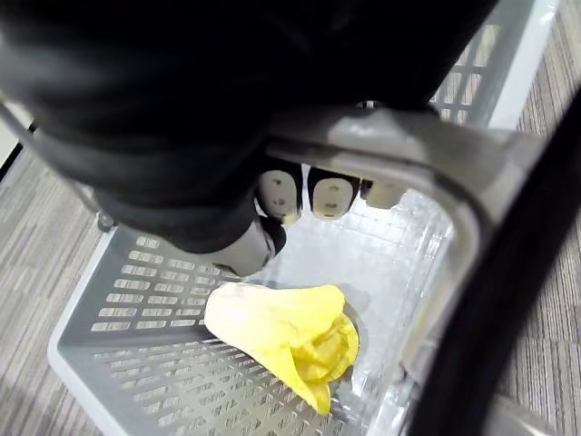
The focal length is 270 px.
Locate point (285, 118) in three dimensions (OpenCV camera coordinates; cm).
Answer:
(0.1, -2.7, 6.7)

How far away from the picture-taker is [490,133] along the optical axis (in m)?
0.051

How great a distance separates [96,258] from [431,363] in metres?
0.295

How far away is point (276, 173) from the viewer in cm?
8.5

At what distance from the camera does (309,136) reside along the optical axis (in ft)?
0.215

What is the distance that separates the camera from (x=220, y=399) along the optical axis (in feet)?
0.833

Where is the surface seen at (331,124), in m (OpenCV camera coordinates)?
(0.011, -0.024, 0.063)

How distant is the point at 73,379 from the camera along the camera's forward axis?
21.8 cm

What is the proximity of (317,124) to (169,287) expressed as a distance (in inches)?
11.85

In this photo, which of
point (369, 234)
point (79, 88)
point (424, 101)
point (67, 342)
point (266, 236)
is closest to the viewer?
point (79, 88)

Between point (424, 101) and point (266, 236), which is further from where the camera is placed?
point (266, 236)

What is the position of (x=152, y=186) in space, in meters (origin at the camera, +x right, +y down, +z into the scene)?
(-0.029, -0.009, 0.060)

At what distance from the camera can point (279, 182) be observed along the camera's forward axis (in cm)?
8.9

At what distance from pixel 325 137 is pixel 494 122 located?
0.124m

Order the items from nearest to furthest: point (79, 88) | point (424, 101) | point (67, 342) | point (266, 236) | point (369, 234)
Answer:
point (79, 88) → point (424, 101) → point (266, 236) → point (67, 342) → point (369, 234)

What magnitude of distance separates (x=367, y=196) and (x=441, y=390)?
61 mm

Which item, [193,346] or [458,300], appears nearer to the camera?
[458,300]

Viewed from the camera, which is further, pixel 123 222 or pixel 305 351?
pixel 305 351

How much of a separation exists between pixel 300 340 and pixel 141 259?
193 mm

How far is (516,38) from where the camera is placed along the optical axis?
15.5 cm

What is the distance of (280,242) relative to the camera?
0.403ft

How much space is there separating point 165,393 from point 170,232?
23.0 cm

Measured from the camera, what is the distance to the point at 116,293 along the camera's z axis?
0.913 ft
